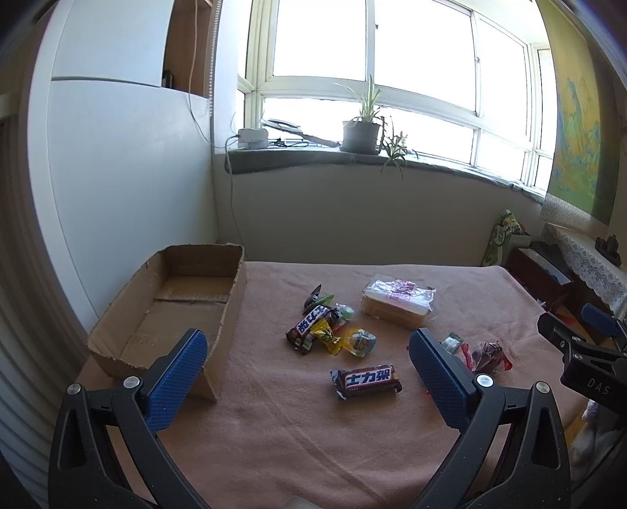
i need the depth for pixel (448, 115)
(Unit: m)

roughly 1.260 m

Which is farther out, pixel (428, 271) or pixel (135, 303)?

pixel (428, 271)

Checking: how far is pixel (140, 350) from my camera right now? (Unit: m)

roughly 0.254 m

Pixel (129, 136) and pixel (140, 350): distance? (Unit: m)

roughly 0.369 m

